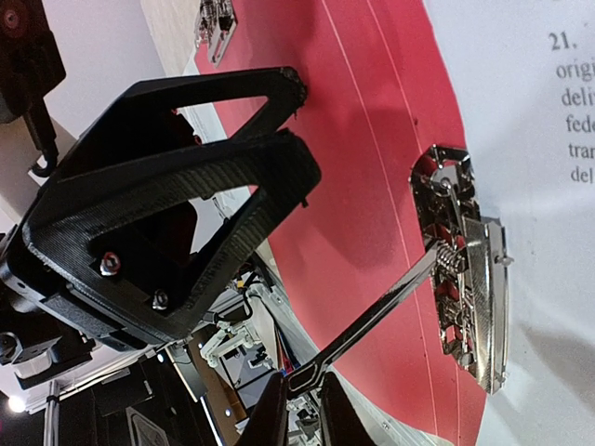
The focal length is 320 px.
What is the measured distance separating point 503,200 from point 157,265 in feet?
0.337

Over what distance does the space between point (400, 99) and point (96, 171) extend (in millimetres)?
92

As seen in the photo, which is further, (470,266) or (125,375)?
(125,375)

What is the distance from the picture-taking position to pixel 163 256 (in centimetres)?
9.9

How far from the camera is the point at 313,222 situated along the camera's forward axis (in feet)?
0.635

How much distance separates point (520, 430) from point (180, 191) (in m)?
0.151

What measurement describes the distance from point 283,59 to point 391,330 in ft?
0.498

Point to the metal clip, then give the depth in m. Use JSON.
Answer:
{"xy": [465, 279], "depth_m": 0.084}

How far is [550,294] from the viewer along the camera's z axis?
61mm

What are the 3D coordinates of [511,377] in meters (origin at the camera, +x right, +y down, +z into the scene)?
(0.074, 0.054, 0.083)

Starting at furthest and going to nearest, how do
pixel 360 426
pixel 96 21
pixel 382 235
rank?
pixel 96 21 > pixel 382 235 > pixel 360 426

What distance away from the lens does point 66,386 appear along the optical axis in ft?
2.349

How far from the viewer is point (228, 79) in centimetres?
11.6

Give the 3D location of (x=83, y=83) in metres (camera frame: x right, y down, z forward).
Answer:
(-0.440, -0.283, 0.500)

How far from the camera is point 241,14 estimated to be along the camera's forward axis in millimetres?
141

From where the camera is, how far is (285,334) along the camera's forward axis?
0.873m

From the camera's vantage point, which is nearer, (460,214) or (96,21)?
(460,214)

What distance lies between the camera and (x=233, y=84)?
0.118 metres
